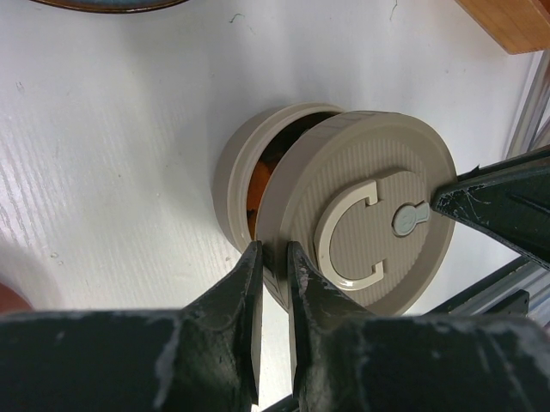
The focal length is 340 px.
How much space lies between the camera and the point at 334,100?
255 millimetres

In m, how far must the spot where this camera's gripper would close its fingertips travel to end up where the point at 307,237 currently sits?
0.015

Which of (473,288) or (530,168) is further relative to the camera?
(473,288)

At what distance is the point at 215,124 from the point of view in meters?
0.215

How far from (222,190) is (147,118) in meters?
0.060

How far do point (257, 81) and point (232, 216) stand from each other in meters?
0.096

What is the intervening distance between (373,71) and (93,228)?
23.1cm

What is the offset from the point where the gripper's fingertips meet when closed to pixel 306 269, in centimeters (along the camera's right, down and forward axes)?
(1.1, 0.1, -4.2)

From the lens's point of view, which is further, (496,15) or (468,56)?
(468,56)

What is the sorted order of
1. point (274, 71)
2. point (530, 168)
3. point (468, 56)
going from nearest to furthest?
point (530, 168), point (274, 71), point (468, 56)

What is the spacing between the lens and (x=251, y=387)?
7.6 centimetres

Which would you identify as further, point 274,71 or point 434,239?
point 274,71

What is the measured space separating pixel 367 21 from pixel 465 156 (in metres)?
0.181

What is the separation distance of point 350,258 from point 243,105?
0.125 metres

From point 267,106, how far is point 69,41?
11.7 centimetres

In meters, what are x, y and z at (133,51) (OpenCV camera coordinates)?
(-0.082, -0.086, 0.185)

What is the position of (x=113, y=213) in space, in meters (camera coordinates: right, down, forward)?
(-0.099, 0.005, 0.198)

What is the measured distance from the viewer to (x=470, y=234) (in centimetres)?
38.5

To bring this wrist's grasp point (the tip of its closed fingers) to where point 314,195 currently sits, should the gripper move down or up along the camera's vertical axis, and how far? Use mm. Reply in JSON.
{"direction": "up", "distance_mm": 24}

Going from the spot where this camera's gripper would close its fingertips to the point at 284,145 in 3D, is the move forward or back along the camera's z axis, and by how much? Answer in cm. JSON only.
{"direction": "forward", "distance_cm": 5.0}

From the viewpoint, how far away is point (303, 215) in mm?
146

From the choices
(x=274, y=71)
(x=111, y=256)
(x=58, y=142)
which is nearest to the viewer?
(x=58, y=142)

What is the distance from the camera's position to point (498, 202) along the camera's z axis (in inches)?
6.45

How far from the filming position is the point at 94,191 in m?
0.191

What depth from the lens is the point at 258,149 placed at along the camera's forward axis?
0.595 ft

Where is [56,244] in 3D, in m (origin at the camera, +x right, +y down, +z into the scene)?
(-0.126, 0.022, 0.187)

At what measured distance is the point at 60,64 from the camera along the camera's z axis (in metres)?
0.171
